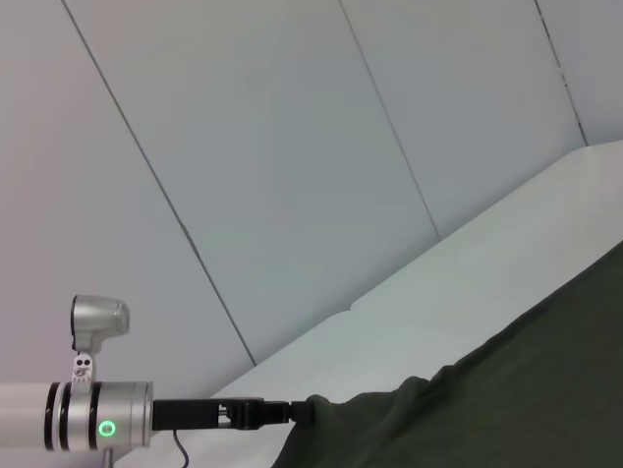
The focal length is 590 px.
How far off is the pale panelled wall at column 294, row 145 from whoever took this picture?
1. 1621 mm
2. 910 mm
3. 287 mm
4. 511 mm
2

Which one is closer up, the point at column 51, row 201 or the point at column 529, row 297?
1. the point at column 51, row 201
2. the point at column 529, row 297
2

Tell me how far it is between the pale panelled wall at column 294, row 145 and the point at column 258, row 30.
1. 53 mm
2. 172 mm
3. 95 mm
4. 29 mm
2

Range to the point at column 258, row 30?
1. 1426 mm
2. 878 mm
2

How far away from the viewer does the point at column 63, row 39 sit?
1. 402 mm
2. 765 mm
2

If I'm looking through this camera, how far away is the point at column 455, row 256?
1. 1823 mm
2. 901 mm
2

